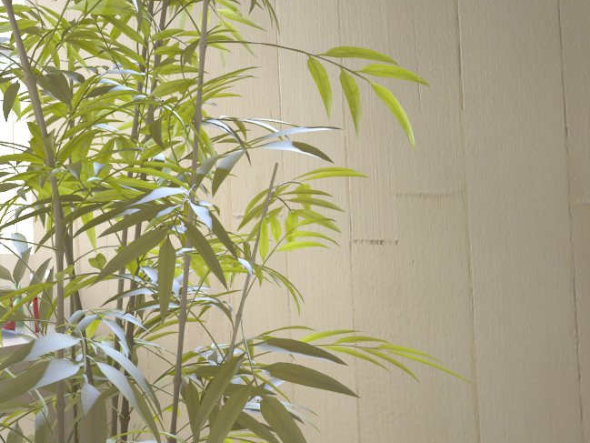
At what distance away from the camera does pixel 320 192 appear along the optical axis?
45.6 inches

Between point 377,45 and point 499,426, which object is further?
point 377,45

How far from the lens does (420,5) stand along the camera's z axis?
1330mm

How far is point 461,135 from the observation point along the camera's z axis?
128 centimetres

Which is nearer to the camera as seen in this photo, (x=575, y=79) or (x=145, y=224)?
(x=575, y=79)

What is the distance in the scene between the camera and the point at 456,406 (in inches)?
52.1

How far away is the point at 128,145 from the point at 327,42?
0.73 metres

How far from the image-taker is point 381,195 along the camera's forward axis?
142 cm

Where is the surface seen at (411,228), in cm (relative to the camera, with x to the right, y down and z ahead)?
(20, 1, 137)

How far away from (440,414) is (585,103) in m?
0.56

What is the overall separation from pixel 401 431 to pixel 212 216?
0.74 m

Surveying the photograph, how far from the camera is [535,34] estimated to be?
1171mm

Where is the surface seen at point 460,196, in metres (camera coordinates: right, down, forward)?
(0.27, -0.04, 1.29)

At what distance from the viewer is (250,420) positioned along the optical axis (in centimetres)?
101

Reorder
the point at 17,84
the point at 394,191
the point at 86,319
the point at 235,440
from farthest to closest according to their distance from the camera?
the point at 235,440, the point at 394,191, the point at 17,84, the point at 86,319

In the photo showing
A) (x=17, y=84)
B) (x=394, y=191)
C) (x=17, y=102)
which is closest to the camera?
(x=17, y=84)

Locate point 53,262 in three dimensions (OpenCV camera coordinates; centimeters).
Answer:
(-72, 12, 242)

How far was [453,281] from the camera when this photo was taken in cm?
131

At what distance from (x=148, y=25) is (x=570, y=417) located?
31.5 inches

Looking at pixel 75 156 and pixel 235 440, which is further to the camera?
pixel 235 440

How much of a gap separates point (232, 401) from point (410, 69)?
718 mm

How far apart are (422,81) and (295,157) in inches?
27.2

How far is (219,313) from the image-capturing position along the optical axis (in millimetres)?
1799
